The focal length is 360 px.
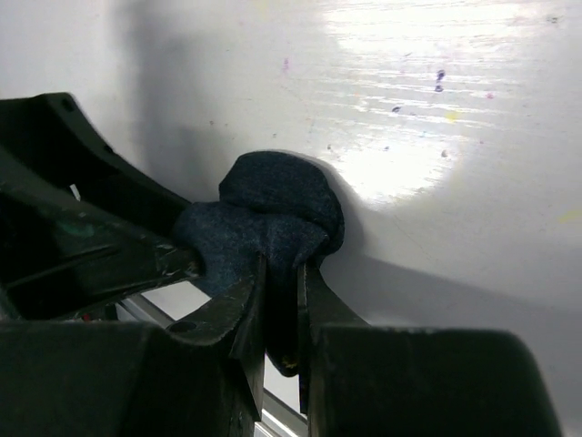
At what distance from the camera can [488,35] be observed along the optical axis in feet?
0.316

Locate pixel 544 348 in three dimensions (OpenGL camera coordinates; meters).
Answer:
(0.076, -0.041, -0.109)

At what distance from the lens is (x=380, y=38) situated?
4.56 inches

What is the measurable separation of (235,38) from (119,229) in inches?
3.88

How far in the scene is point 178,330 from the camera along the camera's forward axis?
0.072 metres

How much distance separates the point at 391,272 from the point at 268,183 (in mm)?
62

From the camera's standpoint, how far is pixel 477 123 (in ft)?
0.341

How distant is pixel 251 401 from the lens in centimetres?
8.0

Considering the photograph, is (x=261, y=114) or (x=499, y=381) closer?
(x=499, y=381)

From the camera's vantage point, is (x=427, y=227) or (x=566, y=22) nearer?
(x=566, y=22)

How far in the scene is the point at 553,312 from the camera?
10.5 cm

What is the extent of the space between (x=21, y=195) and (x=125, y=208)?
0.054 metres

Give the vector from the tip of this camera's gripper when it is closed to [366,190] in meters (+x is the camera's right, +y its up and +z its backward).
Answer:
(0.031, 0.028, 0.014)

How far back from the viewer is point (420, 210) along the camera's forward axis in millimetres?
123

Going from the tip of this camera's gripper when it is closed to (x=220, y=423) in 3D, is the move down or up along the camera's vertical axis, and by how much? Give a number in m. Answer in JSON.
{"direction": "down", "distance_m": 0.018}

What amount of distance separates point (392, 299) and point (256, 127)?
0.095 m

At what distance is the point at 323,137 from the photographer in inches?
5.55

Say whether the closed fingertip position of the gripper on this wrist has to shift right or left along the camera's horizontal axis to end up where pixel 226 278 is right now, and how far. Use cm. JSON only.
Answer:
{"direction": "left", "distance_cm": 2.6}

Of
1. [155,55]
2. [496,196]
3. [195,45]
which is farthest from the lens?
[155,55]

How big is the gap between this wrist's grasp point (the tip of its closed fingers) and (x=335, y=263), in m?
0.022

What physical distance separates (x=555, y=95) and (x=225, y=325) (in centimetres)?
9.9

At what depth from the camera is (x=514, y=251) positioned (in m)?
0.107

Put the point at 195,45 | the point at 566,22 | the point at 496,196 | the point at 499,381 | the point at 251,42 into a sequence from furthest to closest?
the point at 195,45 → the point at 251,42 → the point at 496,196 → the point at 566,22 → the point at 499,381

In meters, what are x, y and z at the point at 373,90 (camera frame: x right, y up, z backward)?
(0.026, 0.043, -0.122)

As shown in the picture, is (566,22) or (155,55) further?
(155,55)

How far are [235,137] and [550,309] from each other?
0.467 feet

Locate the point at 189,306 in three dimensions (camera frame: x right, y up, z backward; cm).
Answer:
(-7.8, -6.4, -25.6)
